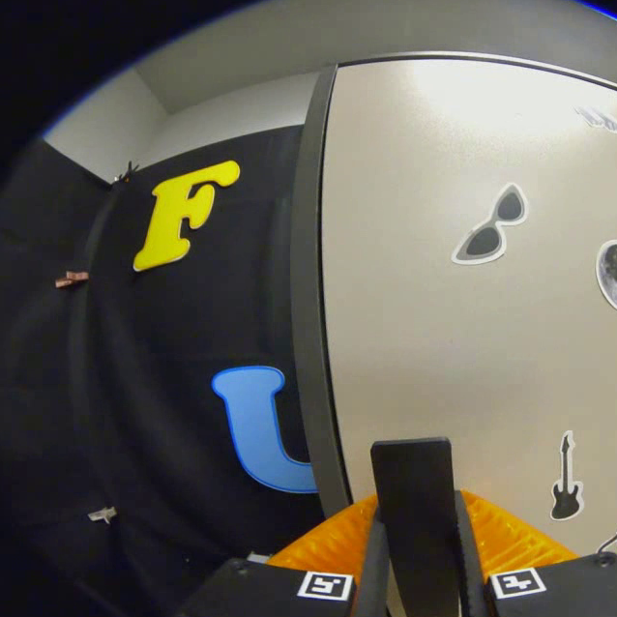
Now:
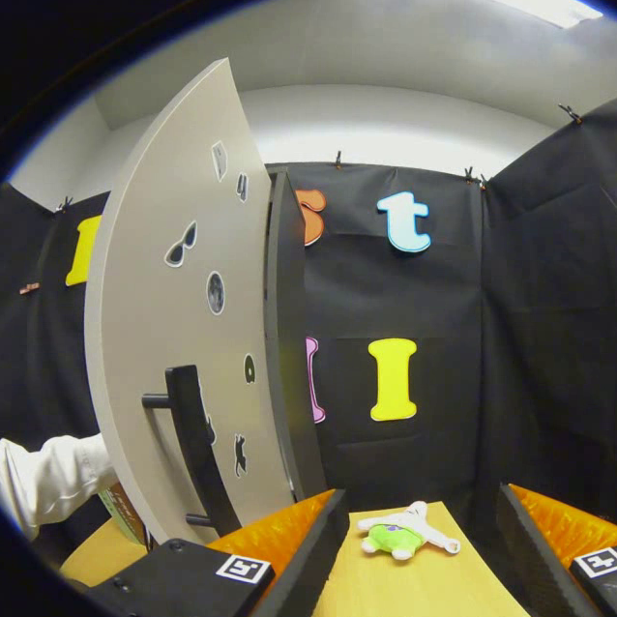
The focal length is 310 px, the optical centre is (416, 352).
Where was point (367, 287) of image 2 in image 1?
hidden
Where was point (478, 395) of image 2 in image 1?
out of view
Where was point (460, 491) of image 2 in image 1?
out of view
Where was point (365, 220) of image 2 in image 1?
hidden
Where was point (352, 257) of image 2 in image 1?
hidden
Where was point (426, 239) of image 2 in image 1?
out of view
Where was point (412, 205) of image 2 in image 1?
out of view
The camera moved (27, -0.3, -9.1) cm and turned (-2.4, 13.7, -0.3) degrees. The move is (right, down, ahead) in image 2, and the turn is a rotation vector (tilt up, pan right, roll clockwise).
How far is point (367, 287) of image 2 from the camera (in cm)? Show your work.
Match in image 1: hidden, so can't triangulate
Depth ≈ 61.9 cm
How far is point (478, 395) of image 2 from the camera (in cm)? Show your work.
Match in image 1: out of view, so can't triangulate
Depth ≈ 70.5 cm
